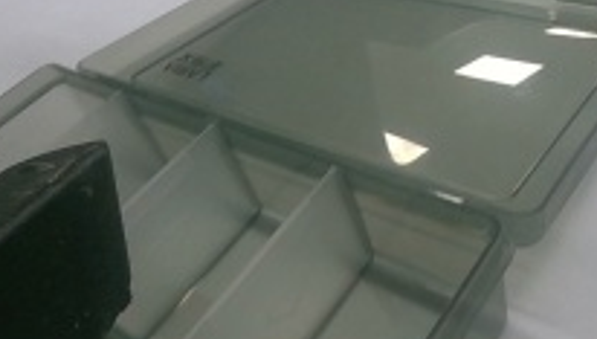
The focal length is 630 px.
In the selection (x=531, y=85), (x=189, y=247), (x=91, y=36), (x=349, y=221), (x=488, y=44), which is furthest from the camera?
(x=91, y=36)

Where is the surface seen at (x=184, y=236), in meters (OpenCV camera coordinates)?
(-0.034, 0.020, 0.201)

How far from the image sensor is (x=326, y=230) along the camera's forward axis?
0.559 feet

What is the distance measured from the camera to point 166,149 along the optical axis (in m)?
0.245

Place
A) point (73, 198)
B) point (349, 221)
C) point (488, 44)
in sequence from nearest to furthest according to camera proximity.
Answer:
point (73, 198)
point (349, 221)
point (488, 44)

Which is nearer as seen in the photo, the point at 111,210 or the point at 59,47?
the point at 111,210

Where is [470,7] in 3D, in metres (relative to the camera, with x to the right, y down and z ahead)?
(0.077, -0.072, 0.273)

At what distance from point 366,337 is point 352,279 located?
1.9 centimetres

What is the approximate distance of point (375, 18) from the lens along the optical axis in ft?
0.948

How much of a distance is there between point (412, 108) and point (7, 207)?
184mm

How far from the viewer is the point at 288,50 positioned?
0.939 ft

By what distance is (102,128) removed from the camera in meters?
0.226

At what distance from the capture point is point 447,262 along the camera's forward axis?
18.3cm

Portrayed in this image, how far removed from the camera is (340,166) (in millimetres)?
168

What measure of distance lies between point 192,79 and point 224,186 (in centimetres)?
8.6

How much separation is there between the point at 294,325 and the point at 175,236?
0.162 feet

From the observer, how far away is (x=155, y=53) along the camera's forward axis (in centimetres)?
28.6

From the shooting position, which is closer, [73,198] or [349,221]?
[73,198]

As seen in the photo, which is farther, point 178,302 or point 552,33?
point 552,33

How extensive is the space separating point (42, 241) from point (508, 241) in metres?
0.102

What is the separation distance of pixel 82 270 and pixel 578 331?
130mm

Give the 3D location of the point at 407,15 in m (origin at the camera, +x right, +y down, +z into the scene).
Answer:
(0.050, -0.070, 0.283)

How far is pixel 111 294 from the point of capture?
8.7cm
